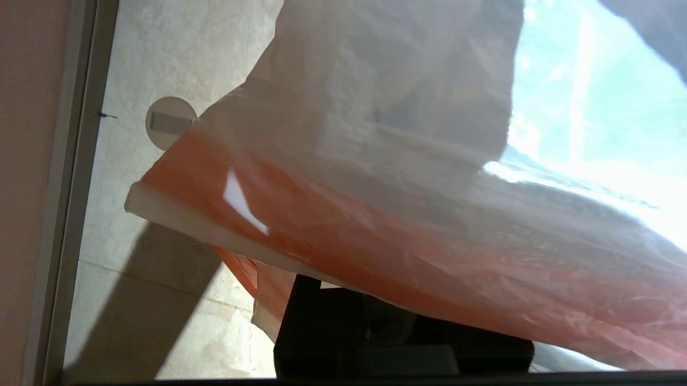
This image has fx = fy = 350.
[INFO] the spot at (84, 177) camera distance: 38.3 centimeters
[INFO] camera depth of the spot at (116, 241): 39.9 centimeters
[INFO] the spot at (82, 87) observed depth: 35.8 centimeters
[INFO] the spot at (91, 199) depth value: 39.3 centimeters
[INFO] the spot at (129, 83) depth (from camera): 36.9 centimeters
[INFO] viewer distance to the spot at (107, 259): 40.2 centimeters
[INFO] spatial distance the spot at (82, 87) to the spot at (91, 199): 12.3 centimeters
